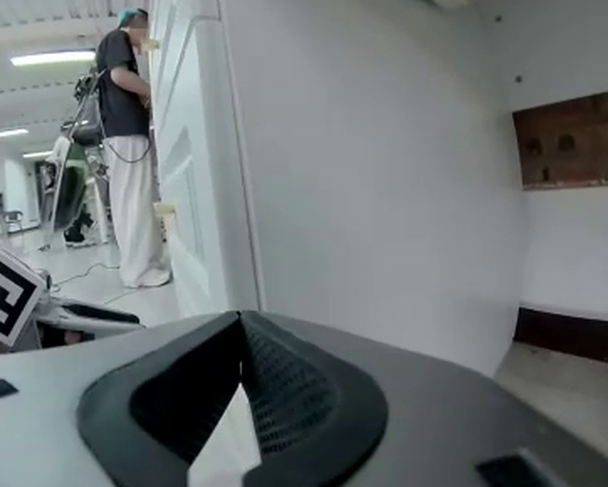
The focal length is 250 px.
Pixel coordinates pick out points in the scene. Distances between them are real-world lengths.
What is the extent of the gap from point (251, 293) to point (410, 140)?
0.482ft

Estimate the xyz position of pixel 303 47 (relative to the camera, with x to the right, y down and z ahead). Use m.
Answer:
(0.005, -0.115, 0.125)

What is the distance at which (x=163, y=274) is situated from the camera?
1154 mm

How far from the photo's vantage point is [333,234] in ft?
0.485

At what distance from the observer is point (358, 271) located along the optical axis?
160mm

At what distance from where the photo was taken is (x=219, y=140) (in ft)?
0.373

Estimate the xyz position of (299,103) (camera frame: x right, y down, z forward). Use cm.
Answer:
(0.0, -7.7, 12.9)

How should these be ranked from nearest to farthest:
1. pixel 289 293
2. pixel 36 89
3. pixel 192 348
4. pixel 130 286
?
pixel 192 348 < pixel 289 293 < pixel 130 286 < pixel 36 89

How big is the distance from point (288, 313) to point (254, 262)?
0.038 m

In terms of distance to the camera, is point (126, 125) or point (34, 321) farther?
point (126, 125)

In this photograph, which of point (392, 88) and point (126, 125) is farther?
point (126, 125)

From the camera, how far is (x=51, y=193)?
76.10 inches

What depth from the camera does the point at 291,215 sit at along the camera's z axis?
13.5cm

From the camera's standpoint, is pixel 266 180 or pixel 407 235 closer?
pixel 266 180

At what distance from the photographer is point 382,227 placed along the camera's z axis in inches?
6.45

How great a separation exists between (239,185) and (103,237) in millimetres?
3266

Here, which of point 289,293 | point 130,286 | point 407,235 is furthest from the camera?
point 130,286

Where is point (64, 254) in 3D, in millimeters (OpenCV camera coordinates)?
(-2380, 240, 1896)

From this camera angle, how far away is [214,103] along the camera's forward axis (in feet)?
0.358

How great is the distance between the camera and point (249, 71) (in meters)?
0.113

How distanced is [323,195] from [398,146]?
0.070 metres

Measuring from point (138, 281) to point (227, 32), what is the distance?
1287 millimetres

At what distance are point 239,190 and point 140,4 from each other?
12.364 ft
